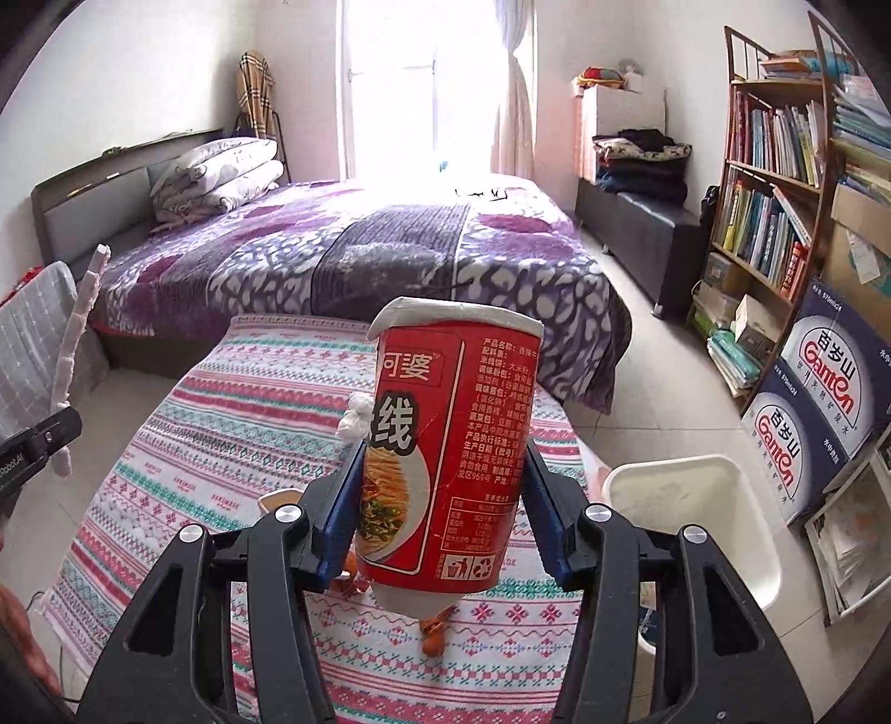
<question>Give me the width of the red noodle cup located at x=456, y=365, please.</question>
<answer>4.6 centimetres.</answer>
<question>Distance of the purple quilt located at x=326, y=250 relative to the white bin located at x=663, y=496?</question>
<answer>70.2 centimetres.</answer>
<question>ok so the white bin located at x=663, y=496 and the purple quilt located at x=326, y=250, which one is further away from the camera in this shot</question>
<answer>The purple quilt.</answer>
